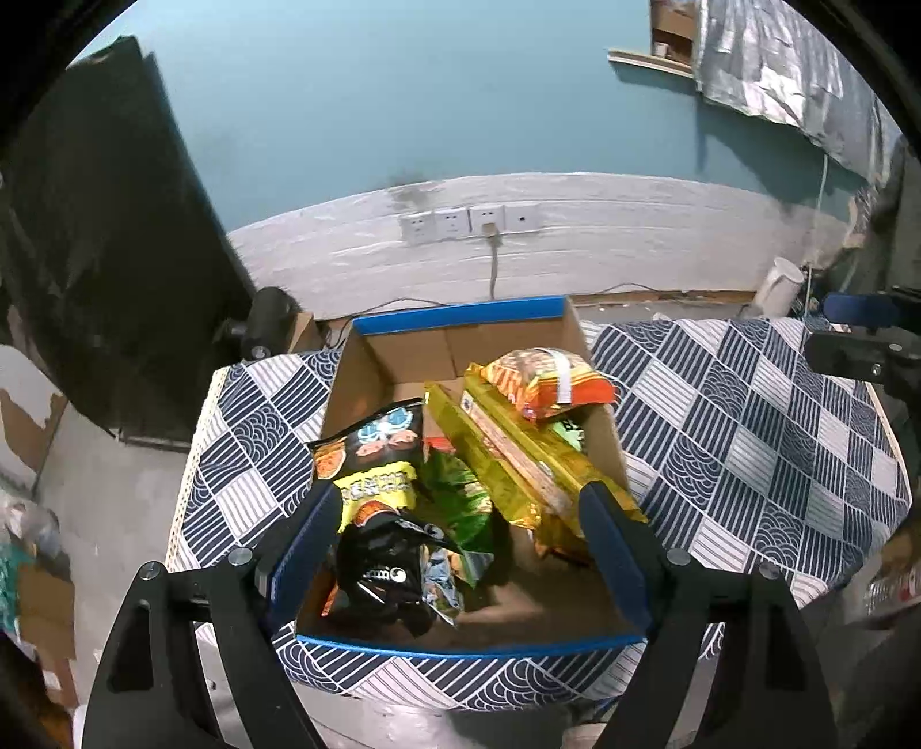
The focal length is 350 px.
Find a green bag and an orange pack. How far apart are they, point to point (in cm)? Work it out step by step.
Green bag: pixel (461, 507), depth: about 26.8 cm
Orange pack: pixel (547, 381), depth: about 24.6 cm
Difference across the image: about 11.7 cm
Depth difference = 26.8 - 24.6 = 2.2 cm
Straight-line distance = sqrt(difference across the image^2 + depth difference^2) = sqrt(11.7^2 + 2.2^2) = 11.9 cm
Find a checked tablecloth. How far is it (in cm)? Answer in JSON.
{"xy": [749, 438], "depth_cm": 33.1}
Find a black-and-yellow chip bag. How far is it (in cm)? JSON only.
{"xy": [375, 456], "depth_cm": 20.2}
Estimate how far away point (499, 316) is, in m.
0.354
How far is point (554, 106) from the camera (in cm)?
56.1
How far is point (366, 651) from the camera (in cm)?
17.0
